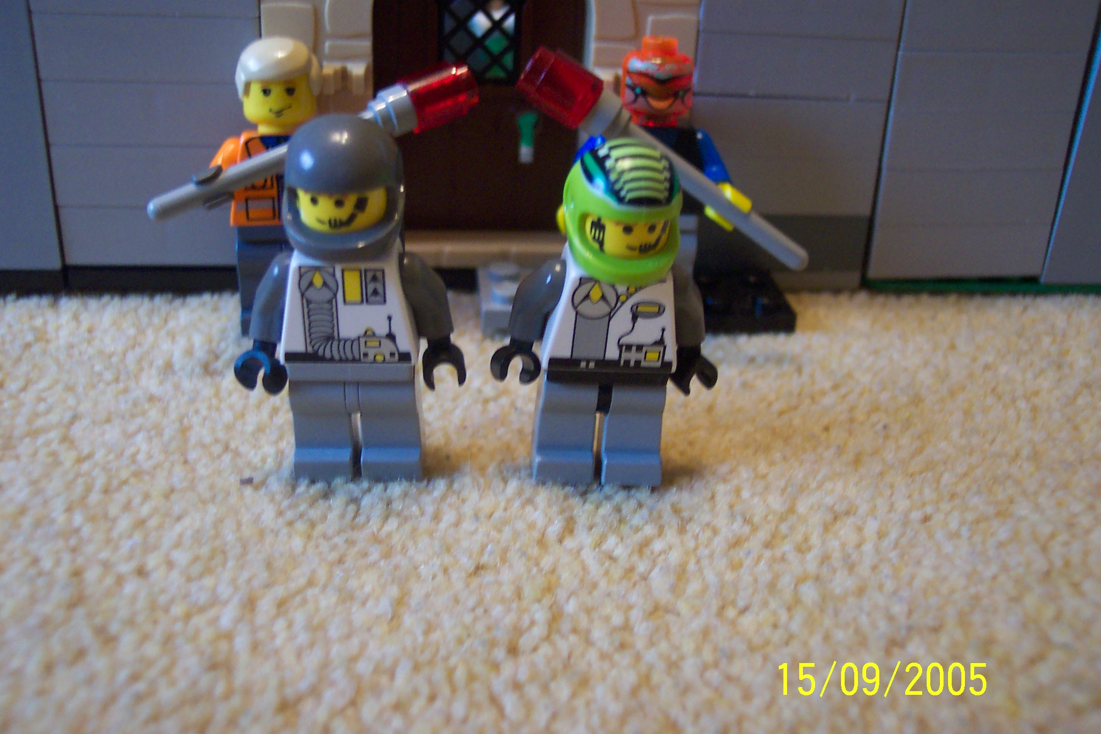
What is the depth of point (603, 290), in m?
0.130
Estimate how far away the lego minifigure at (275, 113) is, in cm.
16.9
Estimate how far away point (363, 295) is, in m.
0.131
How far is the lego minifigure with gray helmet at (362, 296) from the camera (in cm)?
13.9
